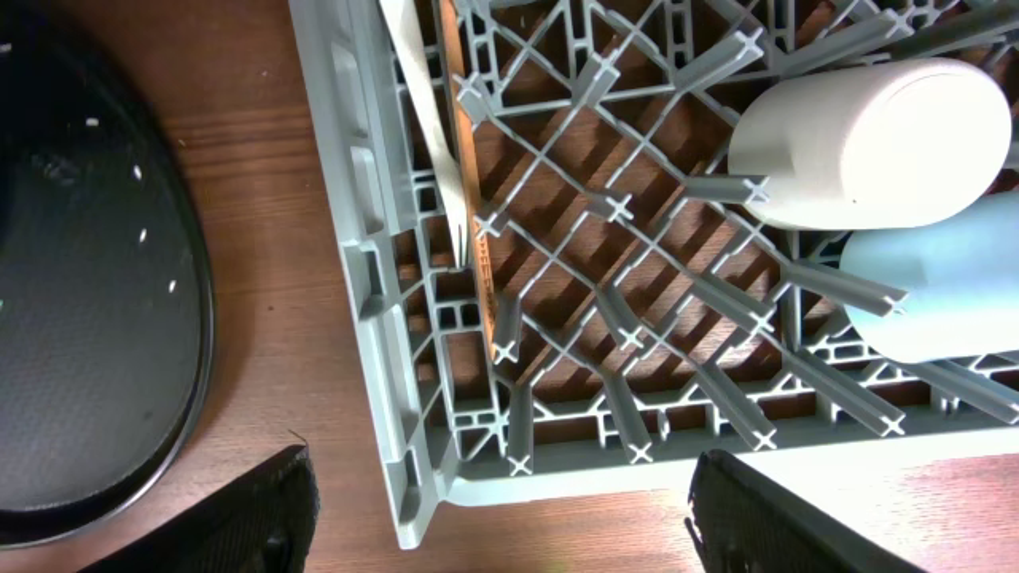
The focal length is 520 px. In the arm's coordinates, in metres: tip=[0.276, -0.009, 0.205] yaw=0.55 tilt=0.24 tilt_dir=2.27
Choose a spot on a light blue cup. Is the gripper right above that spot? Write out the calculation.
Light blue cup: pixel (949, 260)
Spot straight below the gripper: (520, 277)
Offset right in the picture: about 0.177 m
Offset up in the picture: about 0.024 m
Picture right, in the arm's axes = (cos(yaw), sin(yaw)) = (cos(0.55), sin(0.55)) = (0.853, 0.523)
Picture up, in the arm's axes = (-sin(yaw), cos(yaw)) = (-0.523, 0.853)
Move = offset right * picture right + offset up * picture up = 0.177 * (0.853, 0.523) + 0.024 * (-0.523, 0.853) = (0.138, 0.113) m
Target = tip + move = (0.276, -0.009) + (0.138, 0.113) = (0.414, 0.104) m
Length of the move = sqrt(0.138^2 + 0.113^2) = 0.178 m
Lined up (within 0.02 m)? 0.178 >= 0.02, so no
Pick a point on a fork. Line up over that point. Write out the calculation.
Fork: pixel (422, 102)
Spot straight below the gripper: (520, 277)
Offset right in the picture: about -0.051 m
Offset up in the picture: about 0.093 m
Picture right, in the arm's axes = (cos(yaw), sin(yaw)) = (cos(0.55), sin(0.55)) = (0.853, 0.523)
Picture up, in the arm's axes = (-sin(yaw), cos(yaw)) = (-0.523, 0.853)
Move = offset right * picture right + offset up * picture up = -0.051 * (0.853, 0.523) + 0.093 * (-0.523, 0.853) = (-0.092, 0.053) m
Target = tip + move = (0.276, -0.009) + (-0.092, 0.053) = (0.184, 0.044) m
Length of the move = sqrt((-0.092)^2 + 0.053^2) = 0.106 m
Lined up before the move (within 0.02 m)? 0.106 >= 0.02, so no
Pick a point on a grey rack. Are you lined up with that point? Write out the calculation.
Grey rack: pixel (462, 454)
Spot straight below the gripper: (520, 277)
Offset right in the picture: about -0.034 m
Offset up in the picture: about -0.108 m
Picture right, in the arm's axes = (cos(yaw), sin(yaw)) = (cos(0.55), sin(0.55)) = (0.853, 0.523)
Picture up, in the arm's axes = (-sin(yaw), cos(yaw)) = (-0.523, 0.853)
Move = offset right * picture right + offset up * picture up = -0.034 * (0.853, 0.523) + (-0.108) * (-0.523, 0.853) = (0.027, -0.110) m
Target = tip + move = (0.276, -0.009) + (0.027, -0.110) = (0.303, -0.119) m
Length of the move = sqrt(0.027^2 + (-0.110)^2) = 0.113 m
Lined up (within 0.02 m)? 0.113 >= 0.02, so no
